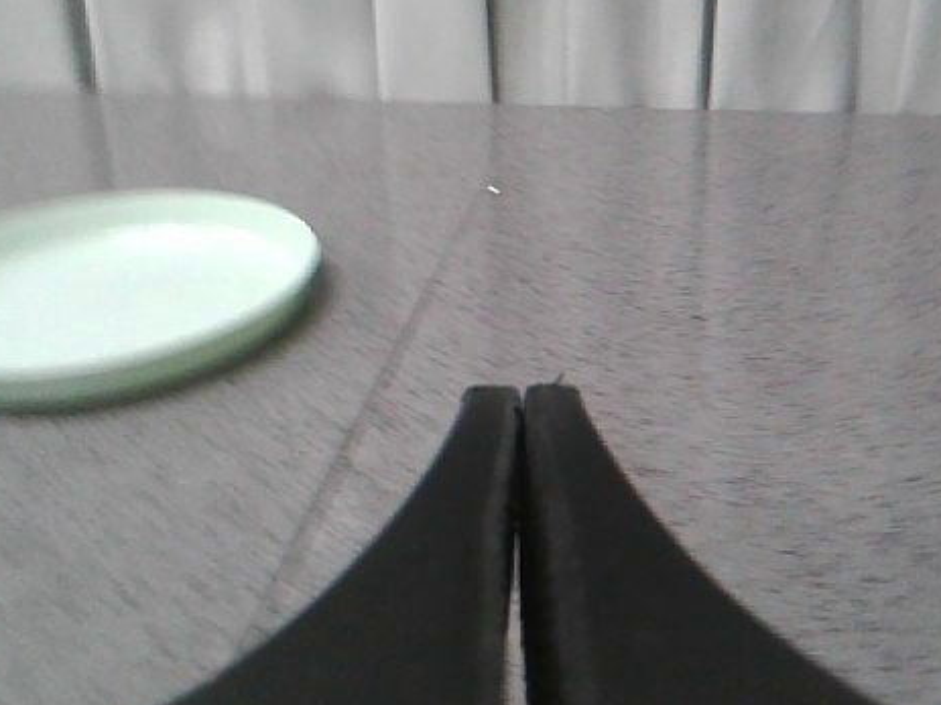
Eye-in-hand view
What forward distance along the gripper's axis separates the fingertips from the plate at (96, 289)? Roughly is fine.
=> roughly 0.29 metres
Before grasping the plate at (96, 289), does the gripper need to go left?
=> yep
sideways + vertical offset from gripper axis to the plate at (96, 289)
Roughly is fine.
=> left 0.18 metres, down 0.12 metres
